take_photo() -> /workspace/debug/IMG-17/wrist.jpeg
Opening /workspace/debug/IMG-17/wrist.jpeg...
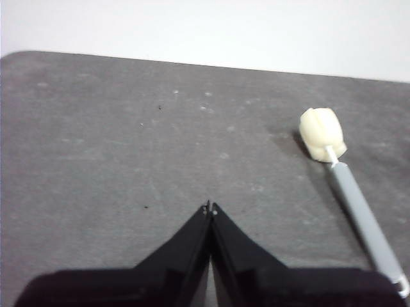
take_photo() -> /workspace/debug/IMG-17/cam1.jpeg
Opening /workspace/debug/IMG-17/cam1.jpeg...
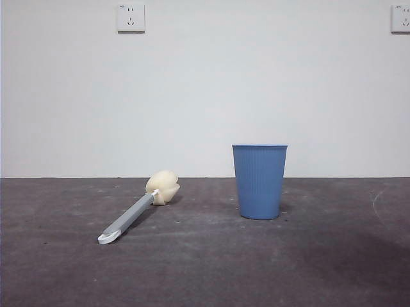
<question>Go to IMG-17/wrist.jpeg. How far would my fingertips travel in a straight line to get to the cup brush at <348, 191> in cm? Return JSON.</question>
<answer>{"value_cm": 24.7}</answer>
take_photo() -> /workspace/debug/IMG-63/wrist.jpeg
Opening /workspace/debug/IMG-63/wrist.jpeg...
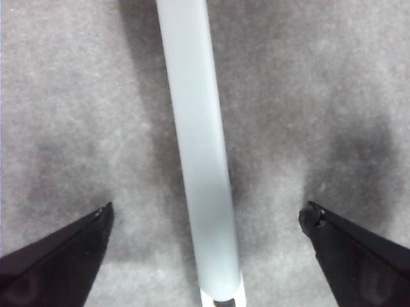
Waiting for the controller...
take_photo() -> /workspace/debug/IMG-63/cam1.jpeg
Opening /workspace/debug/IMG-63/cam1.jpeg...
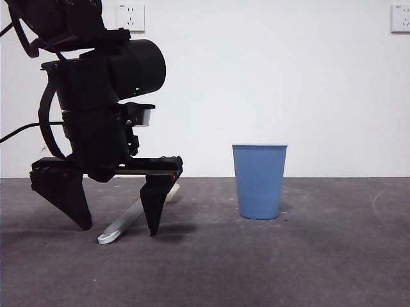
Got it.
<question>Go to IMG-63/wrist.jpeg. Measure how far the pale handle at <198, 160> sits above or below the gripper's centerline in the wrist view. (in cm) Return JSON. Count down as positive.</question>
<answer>{"down_cm": -2.7}</answer>
